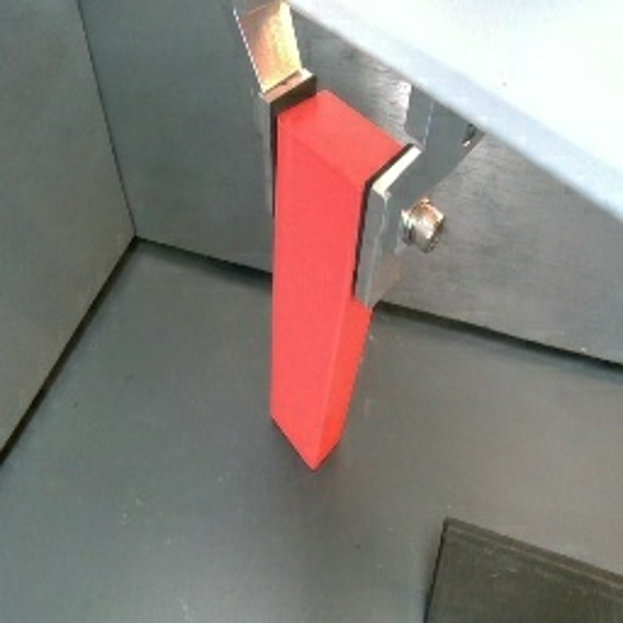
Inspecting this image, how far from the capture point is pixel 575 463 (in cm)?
23.1

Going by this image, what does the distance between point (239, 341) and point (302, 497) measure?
0.314 feet

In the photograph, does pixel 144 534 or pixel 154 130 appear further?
pixel 154 130

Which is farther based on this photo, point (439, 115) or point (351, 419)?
point (351, 419)

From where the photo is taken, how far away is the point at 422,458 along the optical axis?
23.1 centimetres

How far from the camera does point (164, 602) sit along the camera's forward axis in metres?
0.192

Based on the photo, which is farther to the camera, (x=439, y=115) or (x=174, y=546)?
(x=174, y=546)

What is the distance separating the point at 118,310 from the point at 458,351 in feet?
0.829

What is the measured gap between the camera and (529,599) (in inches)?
6.78

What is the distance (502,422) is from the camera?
0.244 m

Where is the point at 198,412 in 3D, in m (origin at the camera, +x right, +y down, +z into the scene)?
(-0.068, 0.048, 0.245)

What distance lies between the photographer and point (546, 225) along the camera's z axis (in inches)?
10.01

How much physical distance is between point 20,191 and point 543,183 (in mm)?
351

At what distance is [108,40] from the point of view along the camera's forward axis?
0.311 m

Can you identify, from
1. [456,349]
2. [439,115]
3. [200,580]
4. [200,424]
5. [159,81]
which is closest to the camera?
[439,115]

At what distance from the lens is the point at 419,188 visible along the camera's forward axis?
12.3 centimetres

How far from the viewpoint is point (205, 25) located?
11.51 inches

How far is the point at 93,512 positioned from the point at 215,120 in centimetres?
22.0

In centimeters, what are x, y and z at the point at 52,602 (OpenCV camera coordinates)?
(-12.8, 11.0, 19.2)

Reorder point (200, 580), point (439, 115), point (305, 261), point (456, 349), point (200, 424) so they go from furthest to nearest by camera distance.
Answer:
1. point (456, 349)
2. point (200, 424)
3. point (200, 580)
4. point (305, 261)
5. point (439, 115)

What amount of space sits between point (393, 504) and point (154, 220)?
245 millimetres

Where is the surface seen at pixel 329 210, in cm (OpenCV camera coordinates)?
(1.0, -2.9, 14.2)

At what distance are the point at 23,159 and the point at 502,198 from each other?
331 mm
